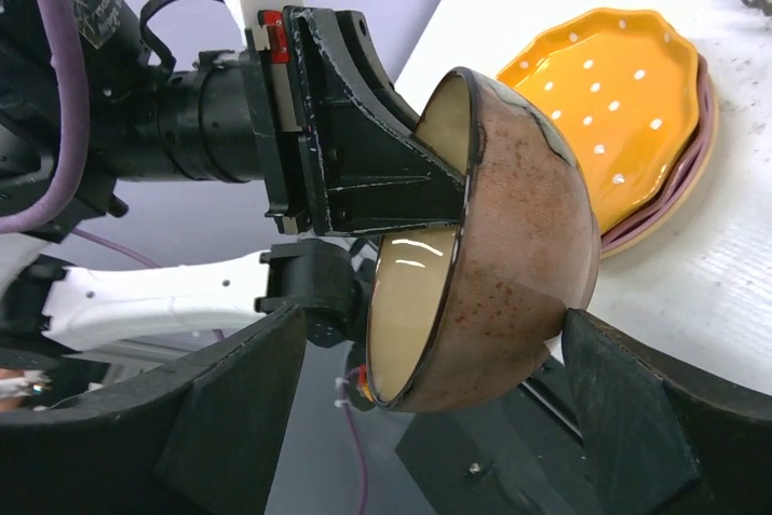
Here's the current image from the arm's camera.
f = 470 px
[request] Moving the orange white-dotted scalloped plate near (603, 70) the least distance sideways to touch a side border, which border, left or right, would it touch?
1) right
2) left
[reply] 1) right
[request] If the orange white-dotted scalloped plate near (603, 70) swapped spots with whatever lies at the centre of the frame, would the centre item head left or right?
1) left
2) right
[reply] 2) right
